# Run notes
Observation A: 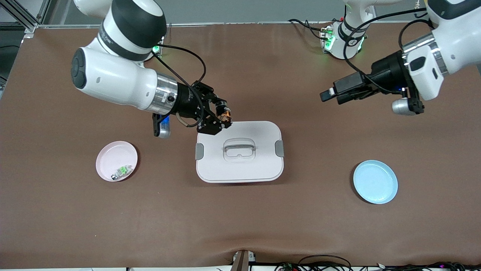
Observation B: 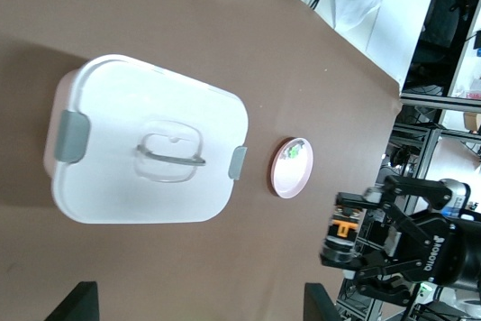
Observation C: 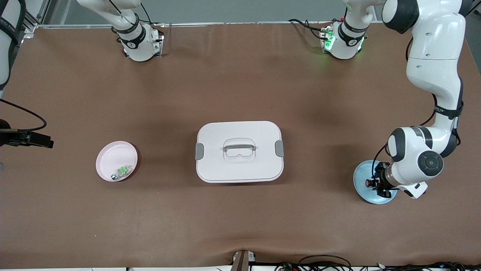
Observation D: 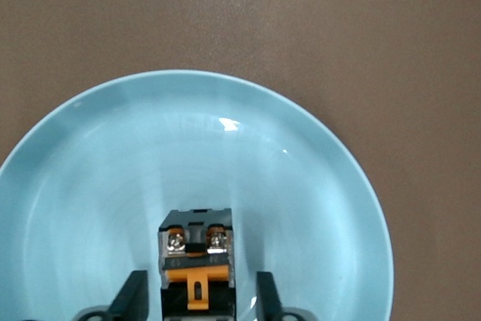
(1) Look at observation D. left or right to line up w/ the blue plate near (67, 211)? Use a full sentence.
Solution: Aligning the TCP with the blue plate near (67, 211) requires a shift to the left.
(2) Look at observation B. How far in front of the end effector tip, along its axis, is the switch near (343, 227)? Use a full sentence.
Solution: Moving straight along its axis, the tool tip reaches the level of the switch near (343, 227) after 18.5 cm.
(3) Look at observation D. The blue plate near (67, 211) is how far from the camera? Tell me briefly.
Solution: The blue plate near (67, 211) sits 16.6 cm from the camera.
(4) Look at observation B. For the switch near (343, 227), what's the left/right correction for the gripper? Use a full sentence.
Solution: Seen from the wrist camera, the switch near (343, 227) is offset from the fingertips by 13.1 cm right.
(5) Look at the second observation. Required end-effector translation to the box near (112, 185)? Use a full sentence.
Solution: In the tool frame, the box near (112, 185) is offset from the fingertips by 14.9 cm left, 1.0 cm up and 33.7 cm forward.
